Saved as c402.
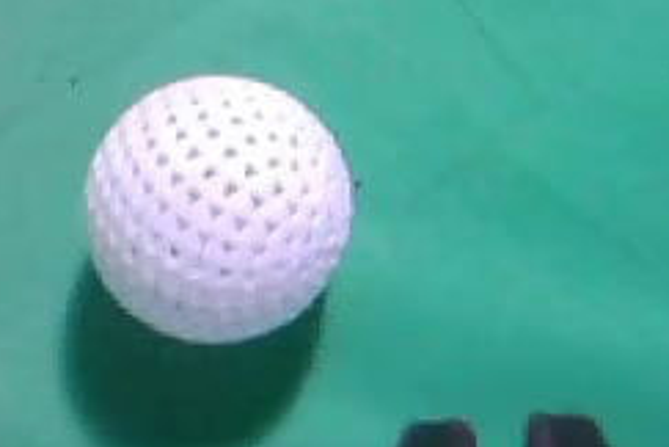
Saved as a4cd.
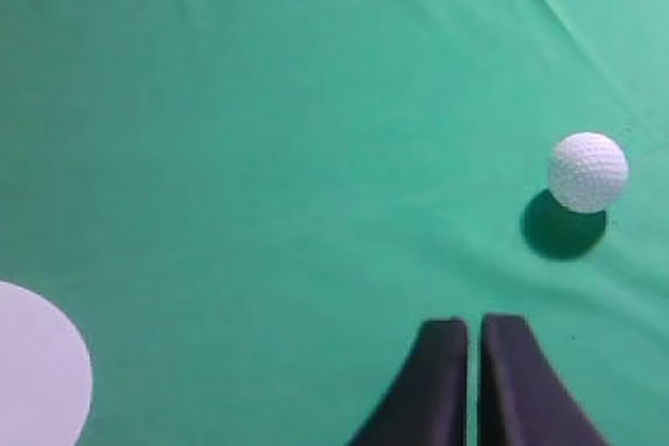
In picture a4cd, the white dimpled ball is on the right.
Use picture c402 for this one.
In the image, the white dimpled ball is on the left.
